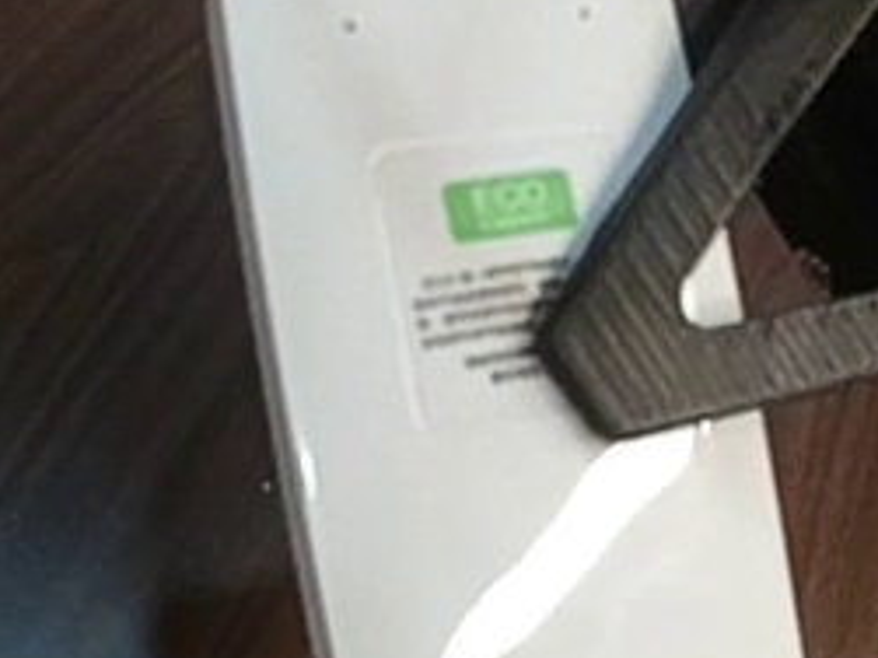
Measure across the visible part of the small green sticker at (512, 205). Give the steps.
Real span: about 1.4 cm
Edge pixels: (449, 215), (570, 197)
Apparent span = sqrt((570 - 449)^2 + (215 - 197)^2) = 122 px
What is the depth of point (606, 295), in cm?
12.1
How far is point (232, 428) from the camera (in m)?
0.282
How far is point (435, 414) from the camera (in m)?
0.119
